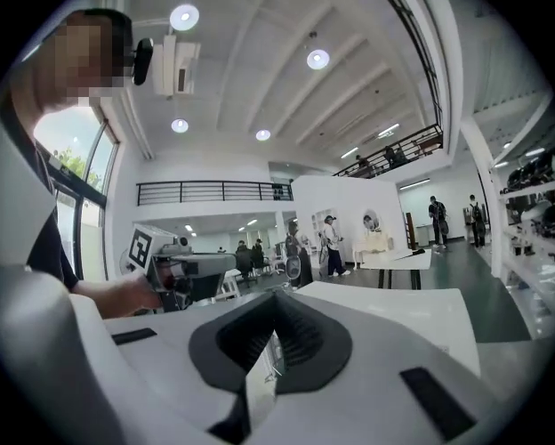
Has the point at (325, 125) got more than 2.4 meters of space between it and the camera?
Yes
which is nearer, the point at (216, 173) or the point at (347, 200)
The point at (347, 200)
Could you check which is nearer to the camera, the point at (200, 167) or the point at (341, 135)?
The point at (200, 167)
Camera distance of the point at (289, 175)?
Around 7.15 meters
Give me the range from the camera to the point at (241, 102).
Around 3.84 meters
